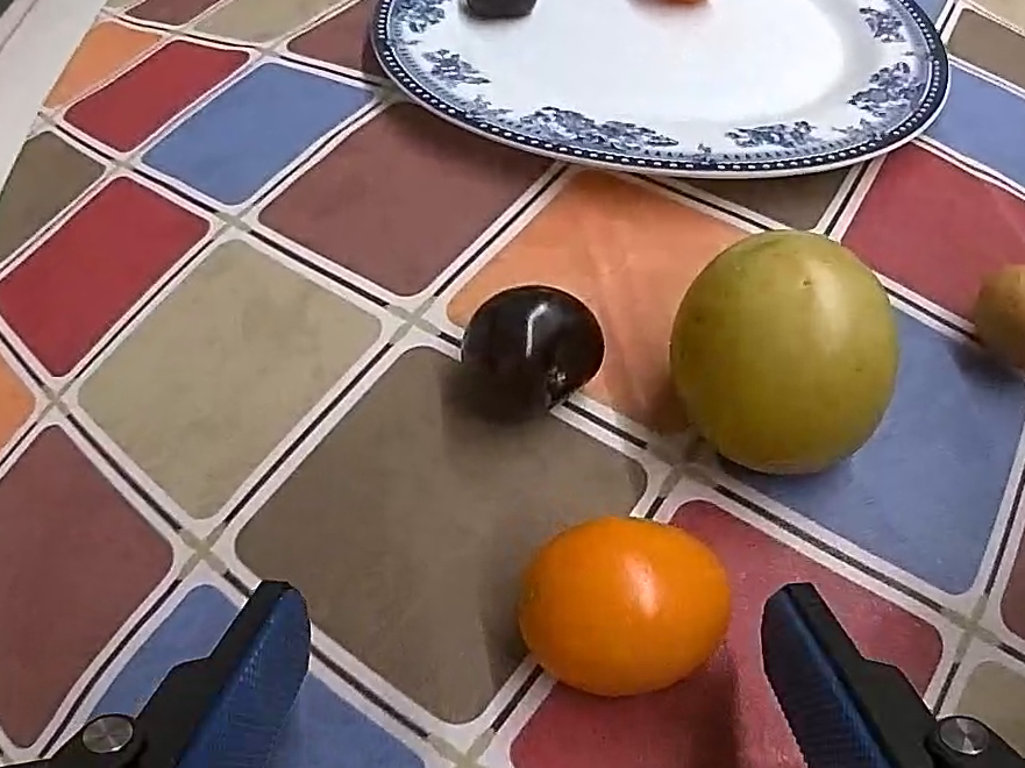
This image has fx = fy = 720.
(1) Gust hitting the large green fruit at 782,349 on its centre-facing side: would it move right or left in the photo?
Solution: right
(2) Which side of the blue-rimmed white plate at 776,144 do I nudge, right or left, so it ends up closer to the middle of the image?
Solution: right
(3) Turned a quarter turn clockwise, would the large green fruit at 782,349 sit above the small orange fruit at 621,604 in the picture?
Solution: no
